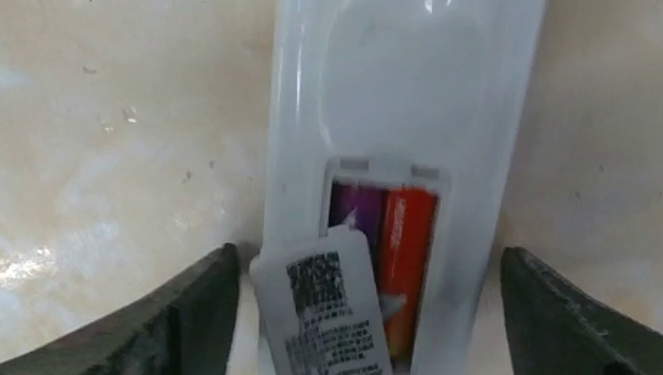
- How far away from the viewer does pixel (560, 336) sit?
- approximately 3.9 inches
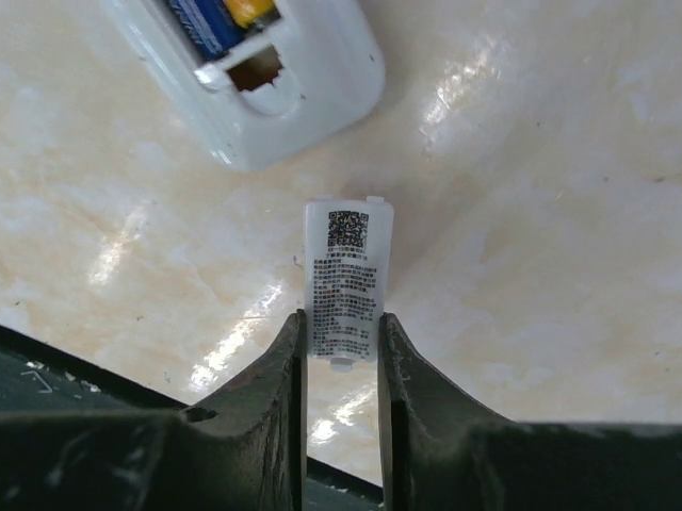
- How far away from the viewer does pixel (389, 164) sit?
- approximately 5.2 inches
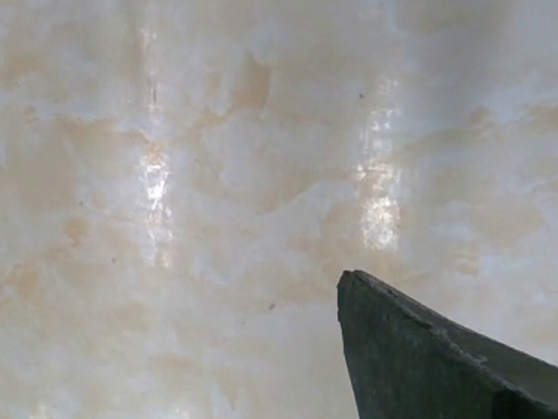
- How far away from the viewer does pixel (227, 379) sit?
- approximately 11.5 inches
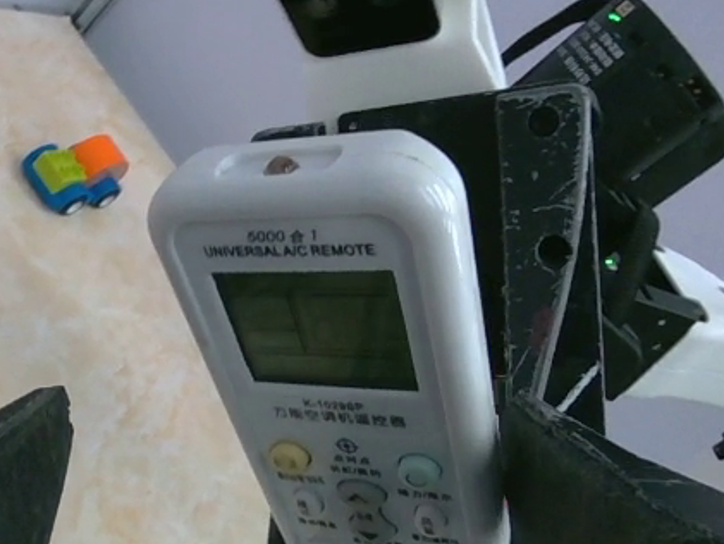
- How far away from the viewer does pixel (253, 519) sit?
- approximately 24.1 inches
